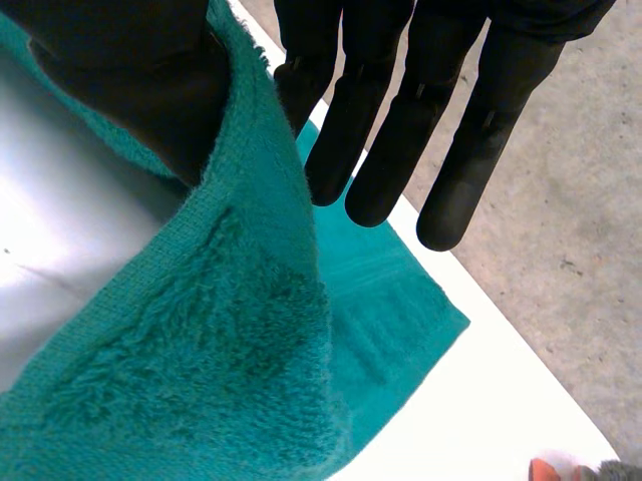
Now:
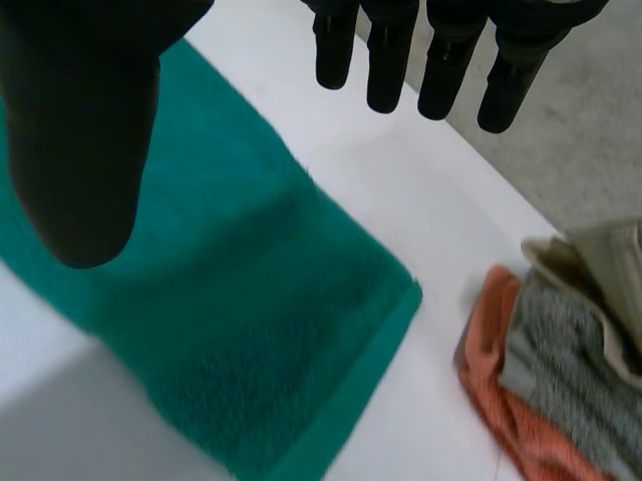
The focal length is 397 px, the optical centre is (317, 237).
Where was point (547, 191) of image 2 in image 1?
[558, 347]
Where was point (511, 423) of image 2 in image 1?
out of view
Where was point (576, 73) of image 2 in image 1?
[594, 227]
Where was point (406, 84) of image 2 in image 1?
[413, 208]
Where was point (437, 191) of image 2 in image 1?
[459, 345]
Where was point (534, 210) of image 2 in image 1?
[544, 367]
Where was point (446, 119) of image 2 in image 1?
[452, 251]
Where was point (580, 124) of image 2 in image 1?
[597, 280]
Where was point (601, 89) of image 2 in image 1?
[621, 248]
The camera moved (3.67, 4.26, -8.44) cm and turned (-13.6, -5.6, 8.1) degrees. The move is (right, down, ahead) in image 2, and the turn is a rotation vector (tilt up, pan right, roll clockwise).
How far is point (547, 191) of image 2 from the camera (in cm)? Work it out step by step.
Match in image 1: (558, 347)
Lens distortion: small
With the camera's turn undone = (558, 347) rotated by (13.6, 5.6, -8.1) degrees = (614, 216)
Disparity in x = 614 - 547 = 67 px
Pixels from centre = 614 - 317 = 297 px
Depth = (focal length · move right - pixels from centre · move ahead) / disparity = (397 · 3.67 - 297 · (-8.44)) / 67 = (1456.99 - (-2506.68)) / 67 = 3963.67 / 67 = 59.2 cm
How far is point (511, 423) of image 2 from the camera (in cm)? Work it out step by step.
Match in image 1: out of view, so can't triangulate
Estimated depth ≈ 24.9 cm
